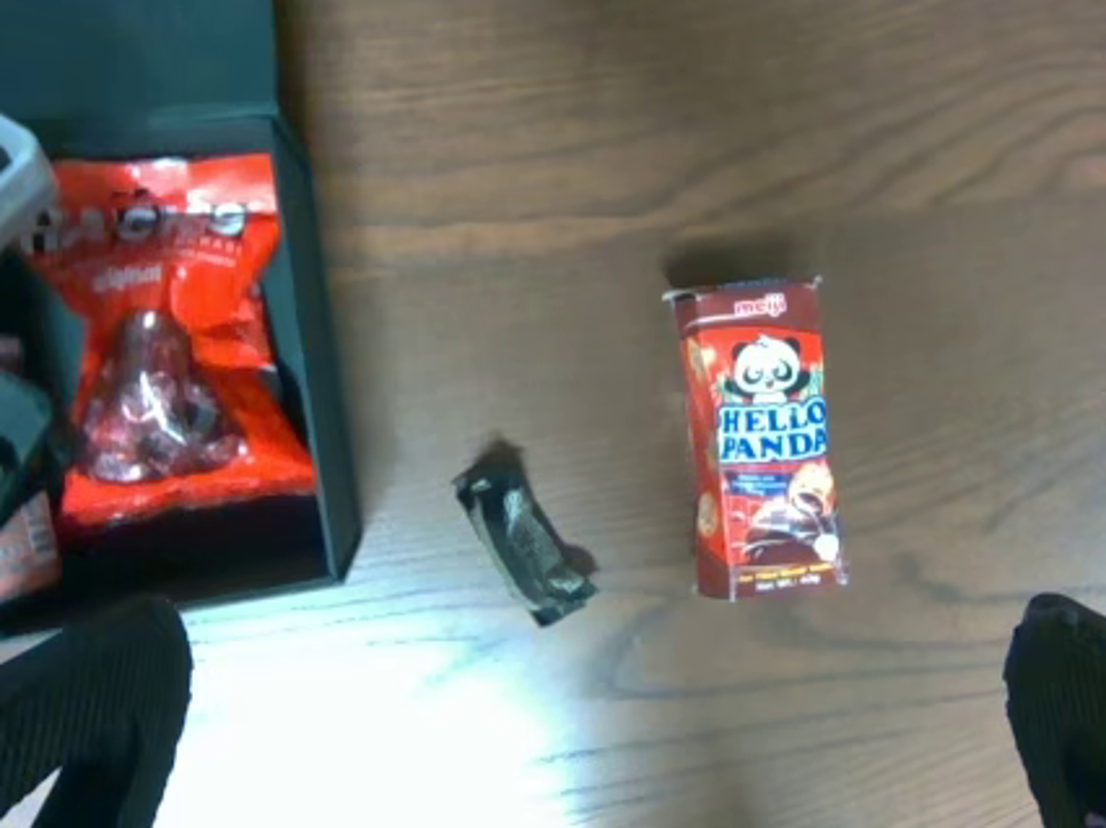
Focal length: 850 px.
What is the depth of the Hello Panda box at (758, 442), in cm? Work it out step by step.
Actual span ≈ 14.1 cm
Edges: (741, 282), (774, 590)
Span in the image = √((774 - 741)² + (590 - 282)²) = 310 px
Depth = focal length × actual span / span in the image = 850 × 14.1 / 310 = 38.7 cm
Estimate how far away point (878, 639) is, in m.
0.441
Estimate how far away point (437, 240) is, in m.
0.403
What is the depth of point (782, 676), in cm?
43.2
